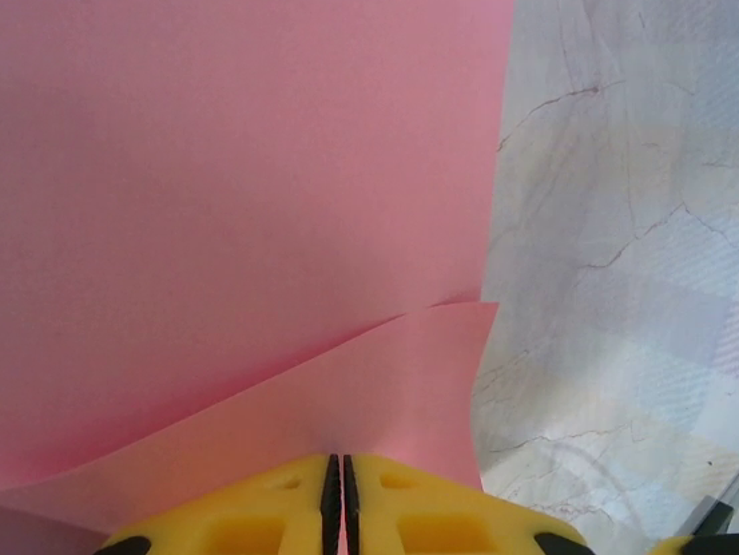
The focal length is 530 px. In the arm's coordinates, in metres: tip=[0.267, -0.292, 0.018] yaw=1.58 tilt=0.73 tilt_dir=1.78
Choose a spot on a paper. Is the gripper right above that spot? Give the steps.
Paper: pixel (354, 385)
Spot straight below the gripper: (331, 474)
Gap right in the image: about 0.005 m
Gap up in the image: about 0.017 m
Image right, in the arm's axes = (cos(yaw), sin(yaw)) = (cos(1.58), sin(1.58)) = (-0.009, 1.000)
Image up, in the arm's axes = (-sin(yaw), cos(yaw)) = (-1.000, -0.009)
Move = gap right * image right + gap up * image up = 0.005 * (-0.009, 1.000) + 0.017 * (-1.000, -0.009) = (-0.017, 0.005) m
Target = tip + move = (0.267, -0.292) + (-0.017, 0.005) = (0.250, -0.287) m
Length of the move = sqrt((-0.017)^2 + 0.005^2) = 0.018 m
Lined up (within 0.02 m)? 0.018 < 0.02, so yes
